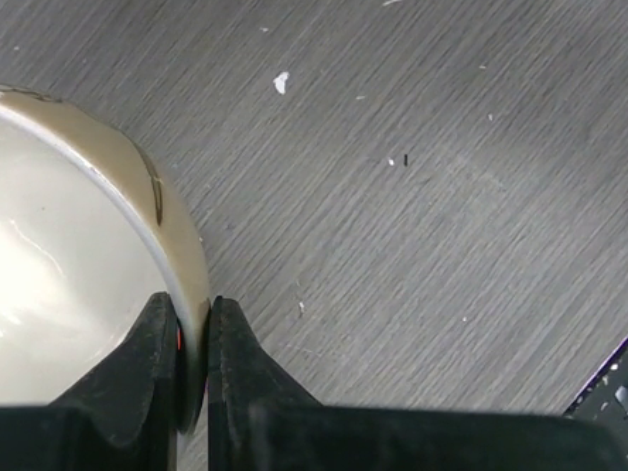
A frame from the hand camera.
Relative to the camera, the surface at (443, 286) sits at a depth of 288 millimeters.
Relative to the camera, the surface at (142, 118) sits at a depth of 282 millimeters.
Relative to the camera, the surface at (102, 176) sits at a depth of 110 millimeters.
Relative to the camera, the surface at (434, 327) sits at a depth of 286 millimeters.
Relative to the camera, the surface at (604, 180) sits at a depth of 299 millimeters.
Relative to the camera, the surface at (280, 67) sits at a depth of 290 millimeters.
